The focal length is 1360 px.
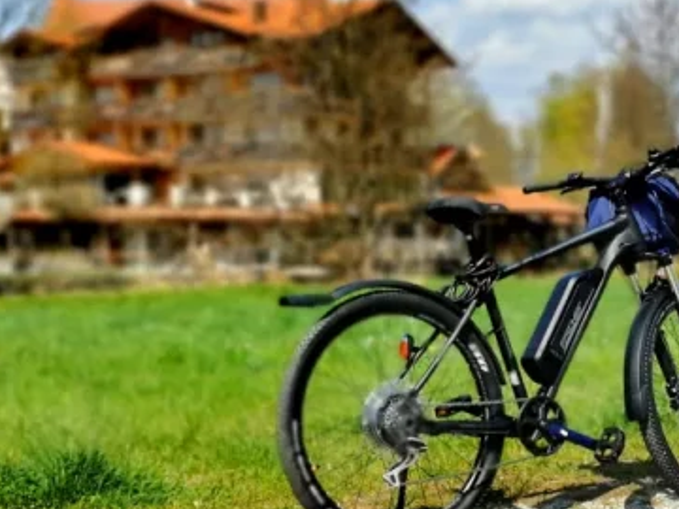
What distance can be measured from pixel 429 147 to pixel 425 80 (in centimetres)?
192

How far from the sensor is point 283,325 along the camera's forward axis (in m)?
16.5

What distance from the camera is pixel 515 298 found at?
39.5ft

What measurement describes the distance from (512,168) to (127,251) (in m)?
16.5

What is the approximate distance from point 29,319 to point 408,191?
1827 centimetres

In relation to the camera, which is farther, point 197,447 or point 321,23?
point 321,23

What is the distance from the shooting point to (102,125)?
5371 cm

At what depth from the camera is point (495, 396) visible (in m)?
4.94

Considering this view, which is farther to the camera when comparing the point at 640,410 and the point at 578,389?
the point at 578,389

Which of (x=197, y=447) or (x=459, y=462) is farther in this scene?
(x=197, y=447)

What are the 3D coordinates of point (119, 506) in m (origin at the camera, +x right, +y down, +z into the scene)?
(-0.84, 0.96, 5.32)

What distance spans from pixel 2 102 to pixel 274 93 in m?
7.89

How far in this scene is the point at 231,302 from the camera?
23949 mm

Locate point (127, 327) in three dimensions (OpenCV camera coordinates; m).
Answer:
(-2.60, 0.88, 16.88)

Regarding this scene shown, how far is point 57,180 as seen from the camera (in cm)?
4720

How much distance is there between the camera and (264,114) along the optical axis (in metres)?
41.9

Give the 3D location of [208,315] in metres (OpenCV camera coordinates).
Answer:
(-1.79, 0.83, 18.75)

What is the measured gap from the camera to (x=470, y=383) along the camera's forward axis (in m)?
4.94

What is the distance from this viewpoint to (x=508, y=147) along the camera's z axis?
42556 mm

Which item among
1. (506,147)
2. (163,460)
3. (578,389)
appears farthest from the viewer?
(506,147)

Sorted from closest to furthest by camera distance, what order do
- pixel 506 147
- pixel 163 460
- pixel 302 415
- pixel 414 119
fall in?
pixel 302 415, pixel 163 460, pixel 414 119, pixel 506 147

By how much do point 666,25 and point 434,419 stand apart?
41.6m

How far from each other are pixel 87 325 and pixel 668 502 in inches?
482
